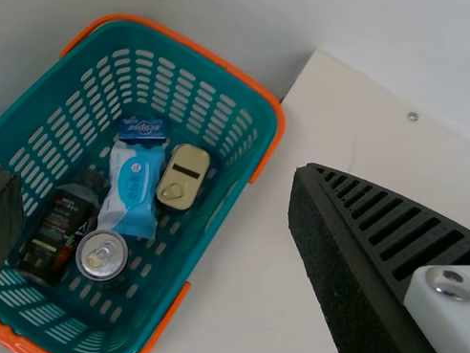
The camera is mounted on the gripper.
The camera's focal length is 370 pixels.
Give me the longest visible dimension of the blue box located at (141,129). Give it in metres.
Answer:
0.074
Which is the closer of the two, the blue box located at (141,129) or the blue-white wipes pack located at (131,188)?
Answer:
blue-white wipes pack
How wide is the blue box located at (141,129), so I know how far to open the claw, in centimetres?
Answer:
4.3
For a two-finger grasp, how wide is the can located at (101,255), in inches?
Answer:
2.2
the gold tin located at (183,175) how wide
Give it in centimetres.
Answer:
5.7
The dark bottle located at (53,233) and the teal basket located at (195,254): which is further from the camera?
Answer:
dark bottle
